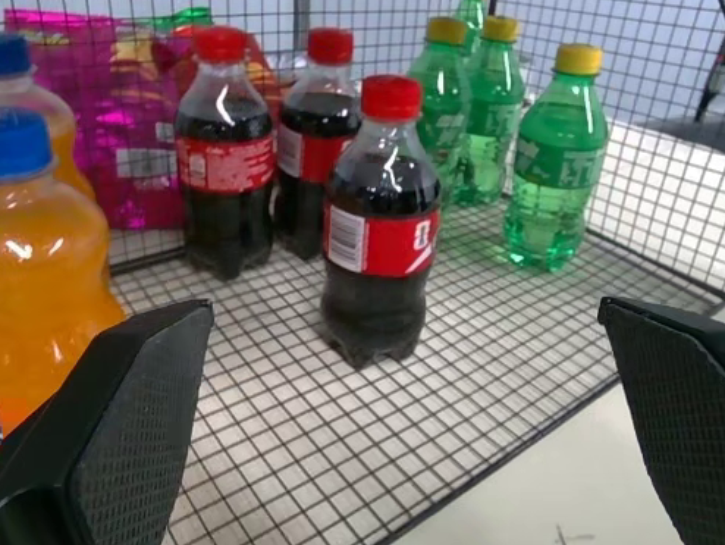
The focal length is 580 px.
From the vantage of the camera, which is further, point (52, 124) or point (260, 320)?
point (260, 320)

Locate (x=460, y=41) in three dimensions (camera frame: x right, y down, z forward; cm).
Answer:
(7.1, -16.7, 41.4)

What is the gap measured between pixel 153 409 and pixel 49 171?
140 mm

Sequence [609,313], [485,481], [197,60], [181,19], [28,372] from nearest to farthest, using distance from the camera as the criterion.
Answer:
[609,313] → [28,372] → [485,481] → [197,60] → [181,19]

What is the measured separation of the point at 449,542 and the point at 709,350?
0.620ft

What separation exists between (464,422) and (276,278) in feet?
0.533

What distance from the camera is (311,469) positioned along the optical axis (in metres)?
0.262

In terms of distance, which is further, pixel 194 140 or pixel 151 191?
pixel 151 191

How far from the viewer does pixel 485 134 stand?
46.7 cm

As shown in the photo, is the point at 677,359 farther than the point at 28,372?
No

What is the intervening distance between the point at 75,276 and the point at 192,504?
0.111m

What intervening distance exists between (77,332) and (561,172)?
309 mm

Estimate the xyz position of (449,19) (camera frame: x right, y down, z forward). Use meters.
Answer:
(0.063, -0.182, 0.410)

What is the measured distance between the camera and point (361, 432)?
0.931ft

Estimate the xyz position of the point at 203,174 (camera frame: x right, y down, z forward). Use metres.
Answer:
(-0.093, -0.057, 0.334)

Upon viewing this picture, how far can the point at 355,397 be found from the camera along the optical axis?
1.000 feet

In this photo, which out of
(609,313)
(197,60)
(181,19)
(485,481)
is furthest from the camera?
(181,19)

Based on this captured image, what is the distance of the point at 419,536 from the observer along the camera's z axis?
23.7 centimetres

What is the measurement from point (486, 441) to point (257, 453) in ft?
0.363

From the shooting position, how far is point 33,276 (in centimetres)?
18.3

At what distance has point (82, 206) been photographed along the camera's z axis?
0.197 m

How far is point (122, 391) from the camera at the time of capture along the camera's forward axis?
6.8 centimetres

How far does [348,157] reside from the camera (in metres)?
0.283
